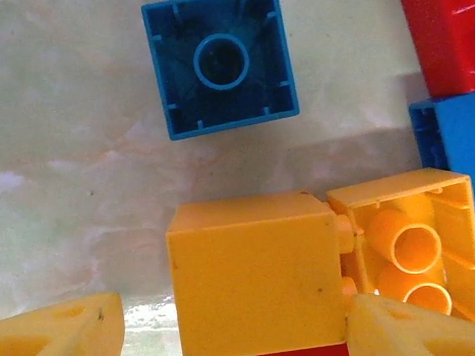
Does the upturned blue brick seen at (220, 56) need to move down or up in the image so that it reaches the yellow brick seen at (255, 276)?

Down.

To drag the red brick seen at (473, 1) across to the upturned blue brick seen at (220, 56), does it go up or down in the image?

Down.

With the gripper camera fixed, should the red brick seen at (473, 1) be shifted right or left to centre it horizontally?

Left.

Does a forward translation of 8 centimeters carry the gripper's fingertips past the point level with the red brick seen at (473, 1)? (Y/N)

Y.

